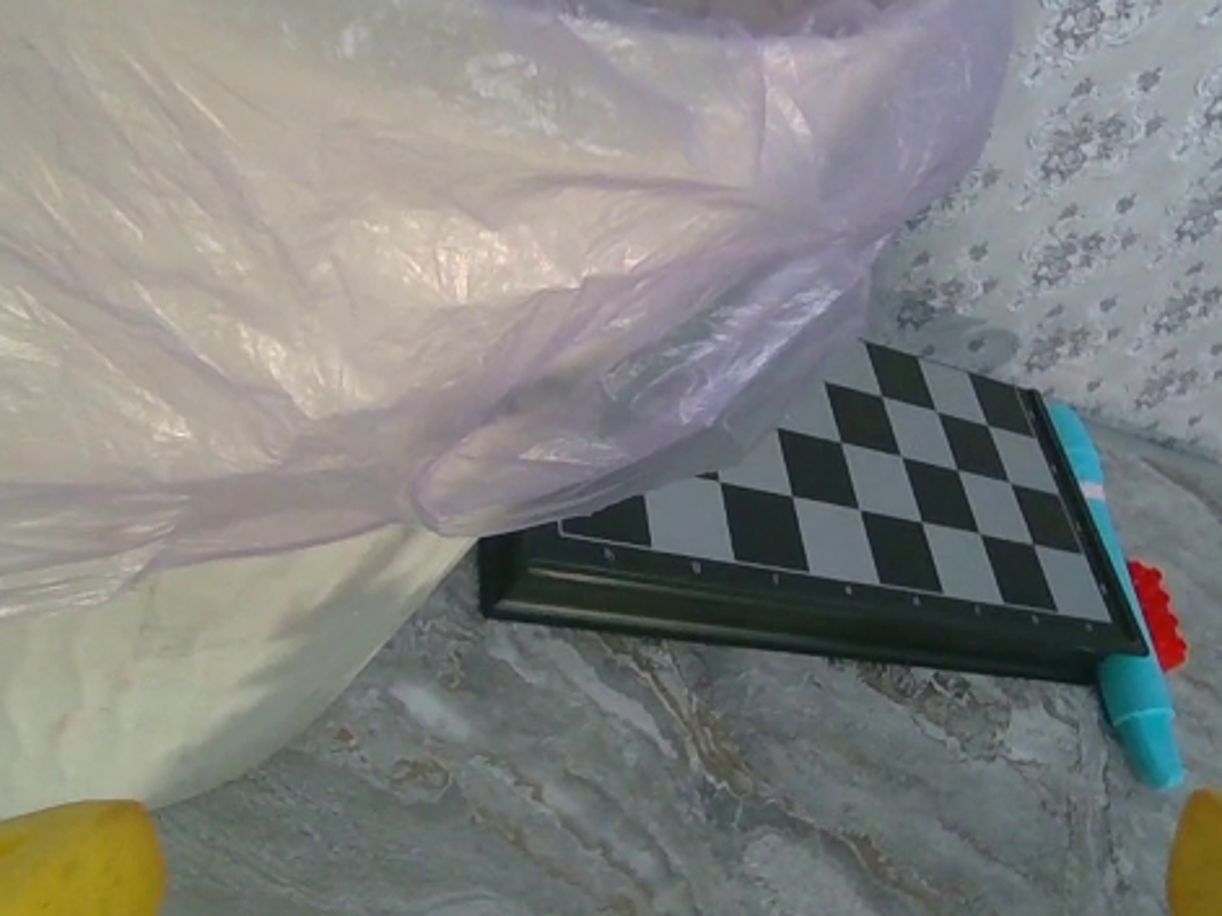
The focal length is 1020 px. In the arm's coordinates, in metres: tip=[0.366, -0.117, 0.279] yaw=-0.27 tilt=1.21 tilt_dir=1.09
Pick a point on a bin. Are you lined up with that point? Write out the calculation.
Bin: pixel (89, 678)
Where the gripper would land if lowered straight down: below the image
Error right in the image ≈ -0.058 m
Error up in the image ≈ 0.064 m
Image right, in the arm's axes = (cos(yaw), sin(yaw)) = (cos(-0.27), sin(-0.27)) = (0.964, -0.267)
Image up, in the arm's axes = (-sin(yaw), cos(yaw)) = (0.267, 0.964)
Move = error right × image right + error up × image up = -0.058 × (0.964, -0.267) + 0.064 × (0.267, 0.964) = (-0.039, 0.077) m
New position = tip + move = (0.366, -0.117) + (-0.039, 0.077) = (0.327, -0.040) m
Distance to move = √((-0.039)² + 0.077²) = 0.086 m
Lined up (within 0.02 m)? 0.086 ≥ 0.02, so no
